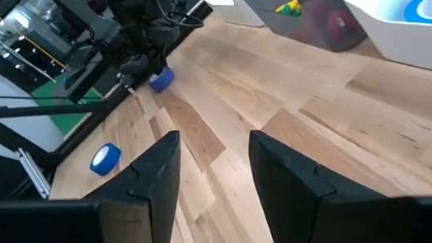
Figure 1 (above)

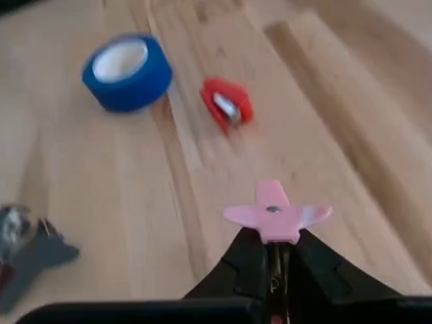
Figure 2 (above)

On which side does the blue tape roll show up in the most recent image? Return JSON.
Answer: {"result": "left"}
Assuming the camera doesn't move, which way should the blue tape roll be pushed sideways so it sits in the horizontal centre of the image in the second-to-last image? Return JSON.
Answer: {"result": "right"}
